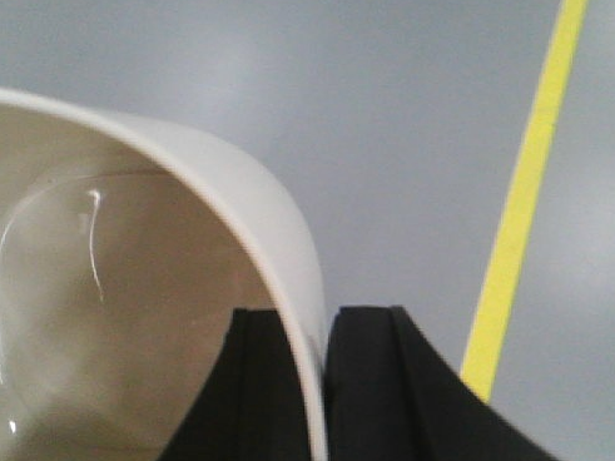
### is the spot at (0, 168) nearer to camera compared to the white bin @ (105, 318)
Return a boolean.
true

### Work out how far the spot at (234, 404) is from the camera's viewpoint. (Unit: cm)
around 9.0 cm

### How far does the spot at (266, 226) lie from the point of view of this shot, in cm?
around 11.3 cm

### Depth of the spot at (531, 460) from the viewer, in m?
around 0.072 m

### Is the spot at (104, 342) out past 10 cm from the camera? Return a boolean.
true

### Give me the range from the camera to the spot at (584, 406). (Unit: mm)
around 1167 mm

